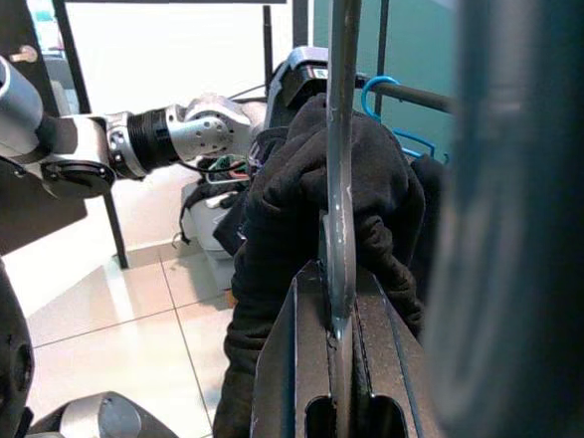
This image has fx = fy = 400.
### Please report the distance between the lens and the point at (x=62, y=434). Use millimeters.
approximately 321mm

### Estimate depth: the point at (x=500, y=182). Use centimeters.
approximately 8.2cm

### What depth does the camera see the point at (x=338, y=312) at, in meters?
approximately 0.075m

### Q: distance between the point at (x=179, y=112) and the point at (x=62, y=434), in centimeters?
approximately 30.4cm

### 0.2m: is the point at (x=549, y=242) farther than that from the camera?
no

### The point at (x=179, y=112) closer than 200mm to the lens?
no

